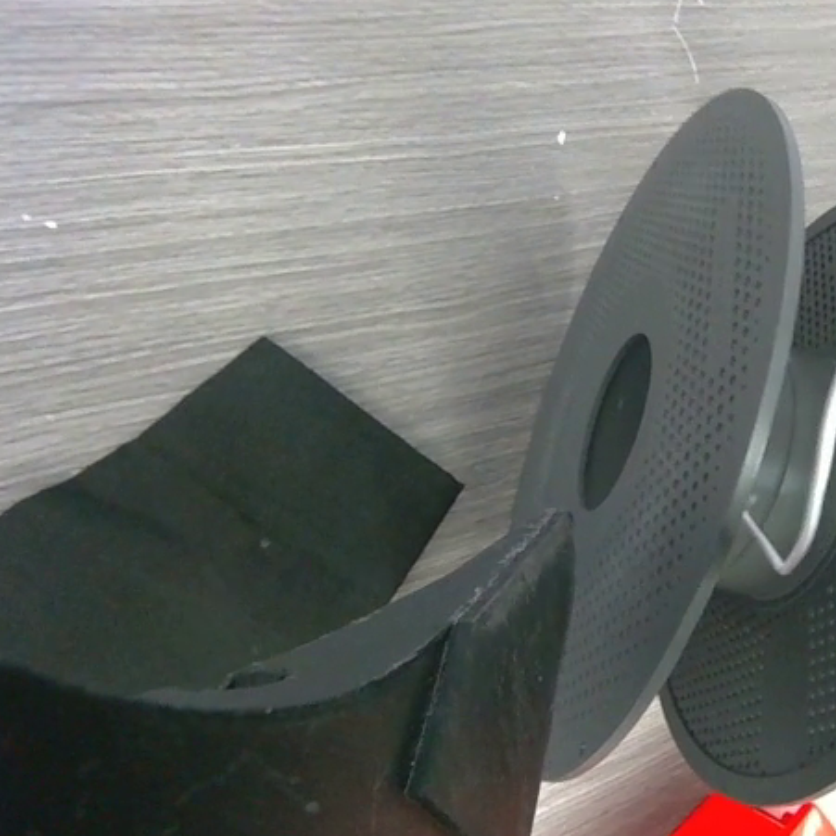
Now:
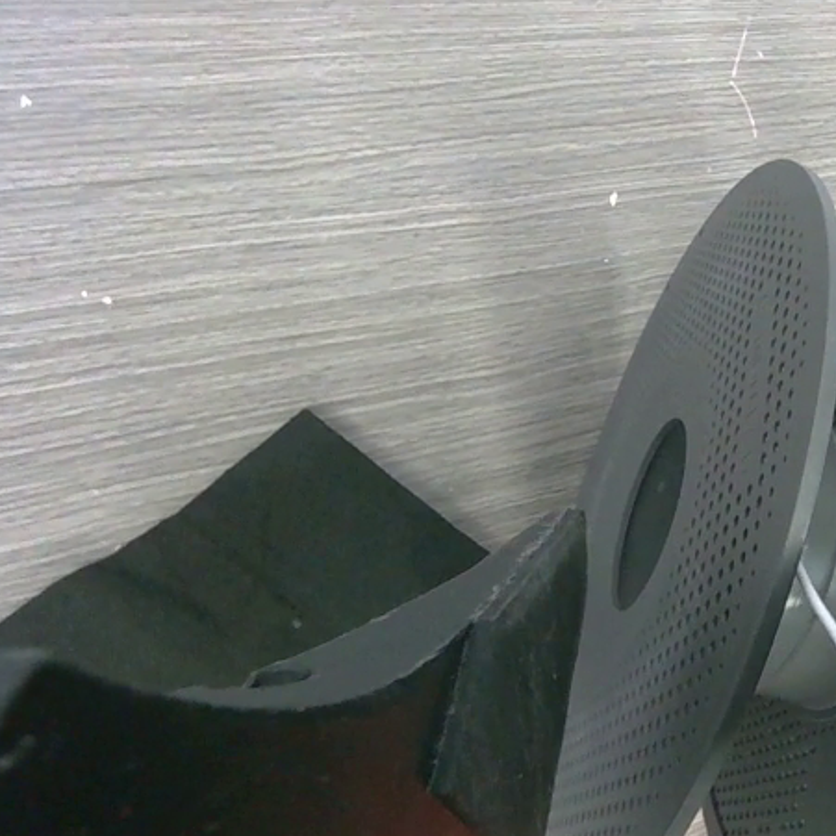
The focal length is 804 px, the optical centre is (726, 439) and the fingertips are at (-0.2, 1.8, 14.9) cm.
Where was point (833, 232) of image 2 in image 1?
[794, 157]
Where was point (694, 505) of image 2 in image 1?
[658, 428]
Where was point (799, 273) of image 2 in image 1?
[761, 199]
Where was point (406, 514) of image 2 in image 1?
[369, 439]
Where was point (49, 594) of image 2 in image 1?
[8, 517]
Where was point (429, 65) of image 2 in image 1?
out of view
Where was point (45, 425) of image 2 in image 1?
out of view
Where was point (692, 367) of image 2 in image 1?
[653, 292]
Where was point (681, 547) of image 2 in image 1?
[644, 465]
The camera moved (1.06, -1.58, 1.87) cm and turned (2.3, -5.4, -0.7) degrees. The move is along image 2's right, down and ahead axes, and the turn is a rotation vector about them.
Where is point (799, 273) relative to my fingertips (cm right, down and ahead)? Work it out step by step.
Same point in image 1: (761, 199)
Lens distortion: small
With the camera's turn undone = (761, 199) rotated by (-2.3, 5.4, 0.7) degrees = (839, 233)
Parallax in x = 839 - 799 = 40 px
Pixels from centre = 839 - 726 = 113 px
Depth = (focal length * move right - pixels from centre * move ahead) / parallax = (804 * 1.06 - 113 * 1.87) / 40 = (852.24 - 211.31) / 40 = 640.93 / 40 = 16.0 cm
Right of the camera = (x - centre x) * depth / focal length = (799 - 726) * 16.0 / 804 = 1.5 cm
Down from the camera = (y - centre y) * depth / focal length = (273 - 439) * 16.0 / 804 = -3.3 cm
Offset = (right, down, depth) - fingertips = (1.5, -3.3, 16.0) - (-0.2, 1.8, 14.9) = (1.7, -5.1, 1.1) cm
Would closing now pinch that exact spot? no
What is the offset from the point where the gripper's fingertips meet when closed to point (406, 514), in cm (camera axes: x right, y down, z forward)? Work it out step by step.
Same point in image 1: (369, 439)
Lens distortion: small
With the camera's turn undone = (369, 439) rotated by (-2.3, 5.4, 0.7) degrees = (456, 467)
Parallax in x = 456 - 406 = 50 px
Pixels from centre = 456 - 726 = -270 px
Depth = (focal length * move right - pixels from centre * move ahead) / parallax = (804 * 1.06 - (-270) * 1.87) / 50 = (852.24 - (-504.9)) / 50 = 1357.14 / 50 = 27.1 cm
Right of the camera = (x - centre x) * depth / focal length = (406 - 726) * 27.1 / 804 = -10.8 cm
Down from the camera = (y - centre y) * depth / focal length = (514 - 439) * 27.1 / 804 = 2.5 cm
Offset = (right, down, depth) - fingertips = (-10.8, 2.5, 27.1) - (-0.2, 1.8, 14.9) = (-10.6, 0.7, 12.2) cm
Would closing now pinch that exact spot? no
